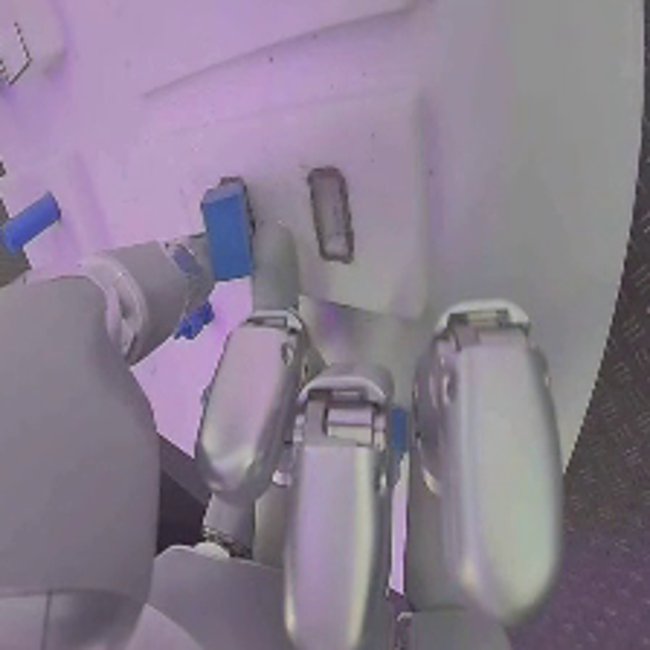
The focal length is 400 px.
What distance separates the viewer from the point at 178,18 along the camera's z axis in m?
0.100

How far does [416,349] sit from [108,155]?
151mm

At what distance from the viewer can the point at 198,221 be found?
0.147 m

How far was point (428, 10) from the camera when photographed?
0.262 feet

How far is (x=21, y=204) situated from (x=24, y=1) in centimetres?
15.4

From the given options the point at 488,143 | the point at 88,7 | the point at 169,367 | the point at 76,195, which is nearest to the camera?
the point at 488,143

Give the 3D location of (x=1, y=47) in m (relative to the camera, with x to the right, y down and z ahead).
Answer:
(-0.149, -0.116, 0.129)

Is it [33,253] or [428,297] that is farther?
[33,253]

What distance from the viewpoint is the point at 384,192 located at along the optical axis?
0.335 feet

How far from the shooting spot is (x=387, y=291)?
11.8cm

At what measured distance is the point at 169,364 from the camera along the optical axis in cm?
24.3

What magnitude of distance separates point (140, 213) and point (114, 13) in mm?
79

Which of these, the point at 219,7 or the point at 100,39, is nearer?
the point at 219,7

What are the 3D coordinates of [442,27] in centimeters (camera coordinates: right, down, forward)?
(3.0, -5.2, 8.1)

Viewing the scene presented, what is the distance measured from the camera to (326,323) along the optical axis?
14.8 cm

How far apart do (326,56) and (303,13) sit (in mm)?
12

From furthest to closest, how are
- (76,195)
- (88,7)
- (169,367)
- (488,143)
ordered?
1. (169,367)
2. (76,195)
3. (88,7)
4. (488,143)

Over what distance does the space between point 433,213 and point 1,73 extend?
253 mm

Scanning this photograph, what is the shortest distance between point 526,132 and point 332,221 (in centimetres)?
5.5

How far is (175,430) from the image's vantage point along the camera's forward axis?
0.294 metres

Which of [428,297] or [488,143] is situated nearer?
[488,143]

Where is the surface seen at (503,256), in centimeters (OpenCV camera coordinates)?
(4.8, -1.4, 10.2)

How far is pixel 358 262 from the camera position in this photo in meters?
0.117
